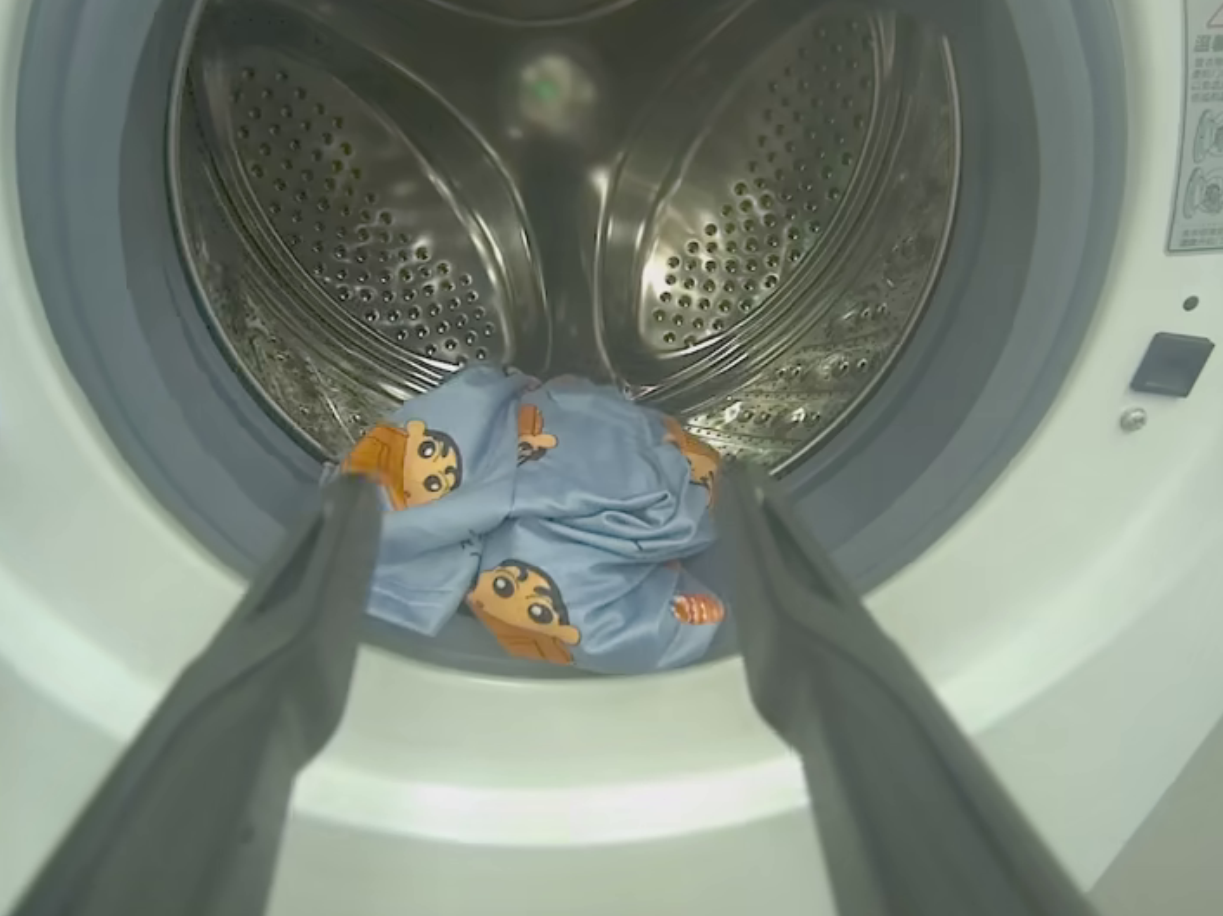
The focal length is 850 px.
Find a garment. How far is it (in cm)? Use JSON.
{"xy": [543, 482], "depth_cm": 31.2}
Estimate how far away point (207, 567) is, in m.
0.31
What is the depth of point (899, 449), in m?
0.32
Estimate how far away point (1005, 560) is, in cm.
32.8
